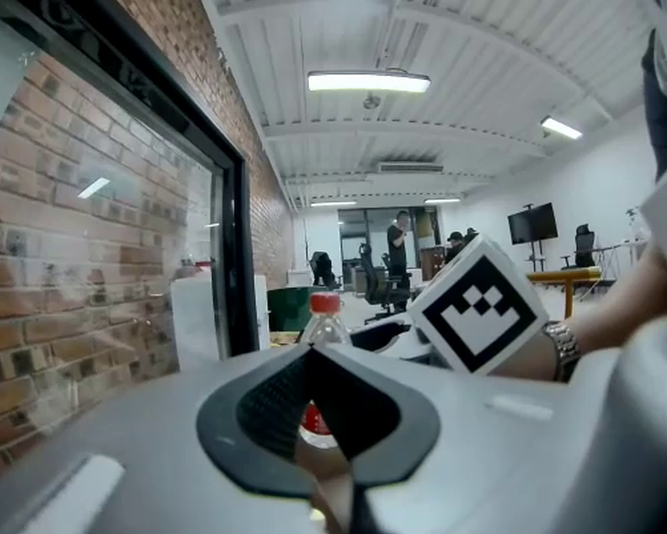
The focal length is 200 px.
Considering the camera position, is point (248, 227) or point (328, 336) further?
point (248, 227)

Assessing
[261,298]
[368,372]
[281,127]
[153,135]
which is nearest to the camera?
[368,372]

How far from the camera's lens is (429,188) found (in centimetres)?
420.3

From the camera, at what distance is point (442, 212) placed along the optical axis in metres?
4.438

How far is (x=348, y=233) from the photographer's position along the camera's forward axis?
4.177m

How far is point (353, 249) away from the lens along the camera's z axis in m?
4.193

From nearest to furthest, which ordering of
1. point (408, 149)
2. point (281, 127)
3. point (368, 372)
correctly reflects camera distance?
point (368, 372)
point (281, 127)
point (408, 149)

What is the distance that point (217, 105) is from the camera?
92.4 centimetres

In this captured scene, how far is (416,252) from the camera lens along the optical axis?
434.4cm

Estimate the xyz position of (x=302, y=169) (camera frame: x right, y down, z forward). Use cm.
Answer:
(-56.9, -190.4, 363.1)

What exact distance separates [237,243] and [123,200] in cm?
14.7

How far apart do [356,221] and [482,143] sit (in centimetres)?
282.6

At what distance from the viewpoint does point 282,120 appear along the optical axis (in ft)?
7.476

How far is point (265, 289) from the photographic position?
0.843 m

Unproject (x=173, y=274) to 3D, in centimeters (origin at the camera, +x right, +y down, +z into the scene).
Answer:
(-15.2, 1.1, 15.8)

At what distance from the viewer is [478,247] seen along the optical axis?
0.360 feet

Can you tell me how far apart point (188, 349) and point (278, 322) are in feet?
6.182

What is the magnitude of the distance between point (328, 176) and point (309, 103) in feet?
5.893

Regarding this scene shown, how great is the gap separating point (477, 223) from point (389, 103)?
3.537m

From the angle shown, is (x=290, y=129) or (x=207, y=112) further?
(x=290, y=129)

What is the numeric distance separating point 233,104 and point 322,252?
2853 mm

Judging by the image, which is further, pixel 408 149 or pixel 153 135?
pixel 408 149

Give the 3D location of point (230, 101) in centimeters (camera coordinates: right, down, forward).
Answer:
(-75.6, -126.6, 112.0)
